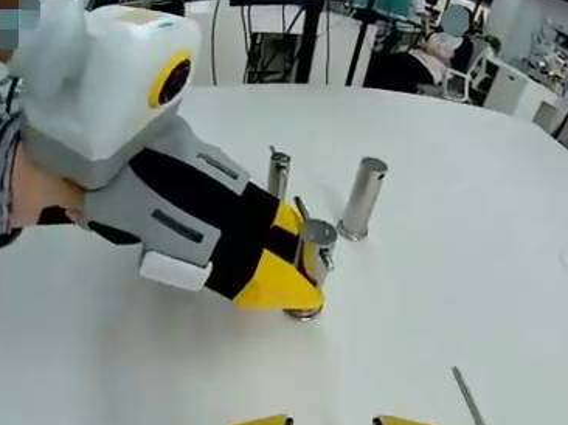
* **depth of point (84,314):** 0.179 metres
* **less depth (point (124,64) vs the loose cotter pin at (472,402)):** point (124,64)
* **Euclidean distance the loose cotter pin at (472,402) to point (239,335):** 0.151 metres
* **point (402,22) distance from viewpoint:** 1.463 metres
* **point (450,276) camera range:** 0.236 metres
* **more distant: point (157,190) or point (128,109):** point (157,190)
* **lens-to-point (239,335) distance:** 0.181 metres
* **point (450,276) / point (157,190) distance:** 0.220 metres
